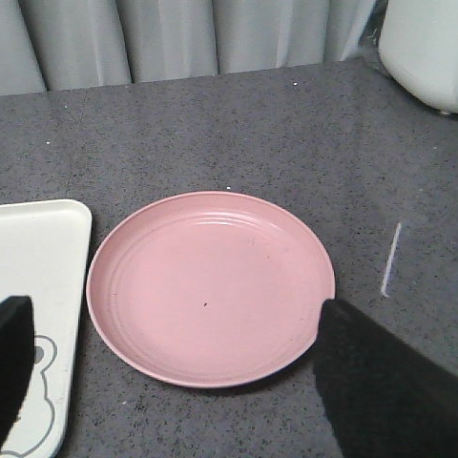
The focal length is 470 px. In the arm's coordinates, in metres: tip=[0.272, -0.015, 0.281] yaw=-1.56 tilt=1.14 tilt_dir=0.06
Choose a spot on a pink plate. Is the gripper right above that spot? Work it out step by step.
Pink plate: at (208, 287)
Where the gripper would land: below the picture
Offset right in the picture ≈ 0.006 m
Offset up in the picture ≈ 0.176 m
Picture right, in the arm's axes = (cos(yaw), sin(yaw)) = (cos(-1.56), sin(-1.56)) = (0.011, -1.000)
Picture up, in the arm's axes = (-sin(yaw), cos(yaw)) = (1.000, 0.011)
Move = offset right × picture right + offset up × picture up = 0.006 × (0.011, -1.000) + 0.176 × (1.000, 0.011) = (0.176, -0.004) m
New position = tip + move = (0.272, -0.015) + (0.176, -0.004) = (0.448, -0.019) m
Length of the move = √(0.176² + (-0.004)²) = 0.176 m
Lined up (within 0.02 m)? 0.176 ≥ 0.02, so no
